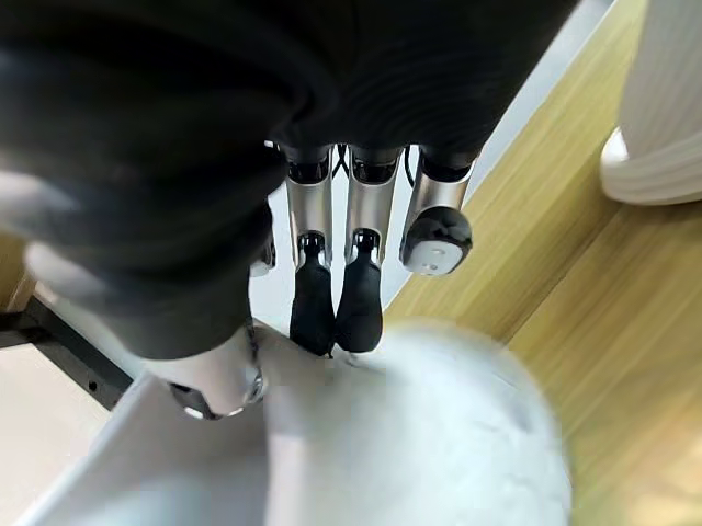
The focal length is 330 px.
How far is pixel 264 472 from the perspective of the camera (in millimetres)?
85

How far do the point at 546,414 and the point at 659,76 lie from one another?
12.4cm

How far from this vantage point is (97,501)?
0.07m

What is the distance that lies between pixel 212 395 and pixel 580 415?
0.12 meters

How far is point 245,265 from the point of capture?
0.06m

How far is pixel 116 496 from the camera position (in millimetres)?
72

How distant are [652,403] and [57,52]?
14.2 centimetres

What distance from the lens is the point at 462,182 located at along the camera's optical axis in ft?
0.33

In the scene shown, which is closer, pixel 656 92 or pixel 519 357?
pixel 656 92

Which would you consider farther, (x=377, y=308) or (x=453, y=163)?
(x=377, y=308)

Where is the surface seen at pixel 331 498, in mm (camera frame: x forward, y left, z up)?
(93, 3, -62)

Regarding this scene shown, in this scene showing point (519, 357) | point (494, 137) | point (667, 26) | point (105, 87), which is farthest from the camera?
point (494, 137)

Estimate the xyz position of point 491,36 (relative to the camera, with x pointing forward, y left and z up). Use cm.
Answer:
(4.9, -2.2, 3.5)

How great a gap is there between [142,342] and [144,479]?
1.56 inches

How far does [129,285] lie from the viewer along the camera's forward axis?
52mm

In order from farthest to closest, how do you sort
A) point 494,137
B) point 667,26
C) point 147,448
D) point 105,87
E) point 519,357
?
point 494,137
point 519,357
point 667,26
point 147,448
point 105,87

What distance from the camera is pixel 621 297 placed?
0.13 m

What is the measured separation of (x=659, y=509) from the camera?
74mm

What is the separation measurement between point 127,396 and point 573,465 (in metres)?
0.13

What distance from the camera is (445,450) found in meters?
0.12

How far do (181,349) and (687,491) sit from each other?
11.4cm

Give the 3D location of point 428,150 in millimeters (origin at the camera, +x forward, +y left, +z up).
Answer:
(90, -23, 34)

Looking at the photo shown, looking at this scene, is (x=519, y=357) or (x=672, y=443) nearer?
(x=672, y=443)
